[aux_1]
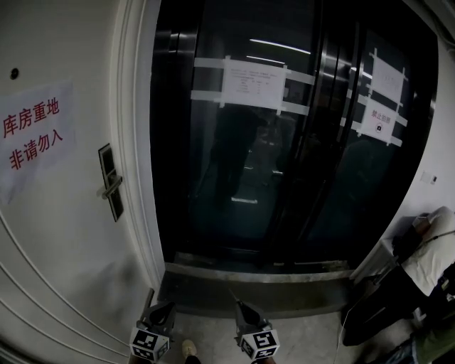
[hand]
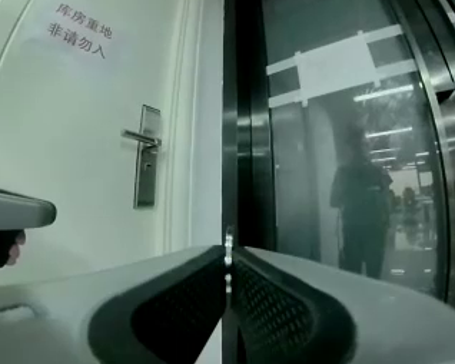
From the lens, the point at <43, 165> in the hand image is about 0.423 m away.
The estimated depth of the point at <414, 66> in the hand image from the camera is 0.563 m.
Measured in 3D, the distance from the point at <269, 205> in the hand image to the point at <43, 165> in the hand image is 0.792 m.
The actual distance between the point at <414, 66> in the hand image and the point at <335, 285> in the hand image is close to 0.921 m.
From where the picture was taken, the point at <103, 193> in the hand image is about 0.553 m away.
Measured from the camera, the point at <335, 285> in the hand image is 0.077 m away.
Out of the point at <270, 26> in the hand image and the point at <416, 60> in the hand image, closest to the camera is the point at <416, 60> in the hand image.
